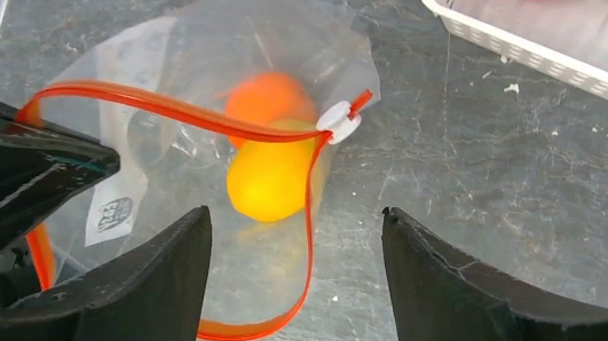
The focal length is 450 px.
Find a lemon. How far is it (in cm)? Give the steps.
Pixel: (267, 173)
Edges: (227, 180), (305, 180)
Span in pixels = 305 - 227 = 78 px
Real span ~ 5.6 cm
Depth = focal length * real span / span in pixels = 450 * 5.6 / 78 = 32.3 cm
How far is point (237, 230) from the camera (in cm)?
44.1
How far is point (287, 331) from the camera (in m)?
0.419
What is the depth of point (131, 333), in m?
0.077
